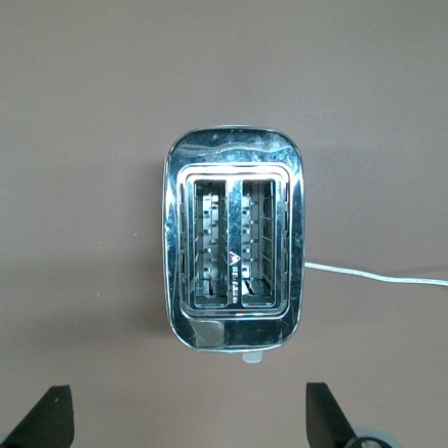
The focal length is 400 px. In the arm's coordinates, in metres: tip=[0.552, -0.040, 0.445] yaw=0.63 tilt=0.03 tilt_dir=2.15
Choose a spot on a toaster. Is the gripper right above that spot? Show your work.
Toaster: at (234, 246)
Going straight down, the gripper lands at: (203, 275)
Error right in the image ≈ 0.034 m
Error up in the image ≈ 0.035 m
Image right, in the arm's axes = (cos(yaw), sin(yaw)) = (cos(0.63), sin(0.63)) = (0.808, 0.589)
Image up, in the arm's axes = (-sin(yaw), cos(yaw)) = (-0.589, 0.808)
Move = error right × image right + error up × image up = 0.034 × (0.808, 0.589) + 0.035 × (-0.589, 0.808) = (0.007, 0.048) m
Target = tip + move = (0.552, -0.040) + (0.007, 0.048) = (0.559, 0.008) m
Length of the move = √(0.007² + 0.048²) = 0.049 m
Lined up (within 0.02 m)? 0.049 ≥ 0.02, so no
